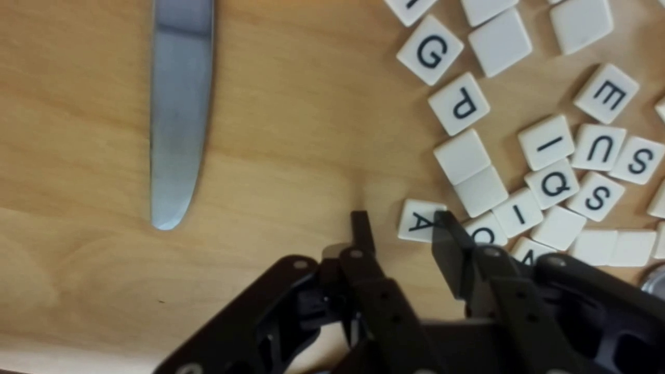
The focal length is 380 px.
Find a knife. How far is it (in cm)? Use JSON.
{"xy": [179, 130], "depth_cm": 15.2}
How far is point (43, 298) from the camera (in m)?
0.19
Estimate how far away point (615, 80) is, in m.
0.15
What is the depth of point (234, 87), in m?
0.15
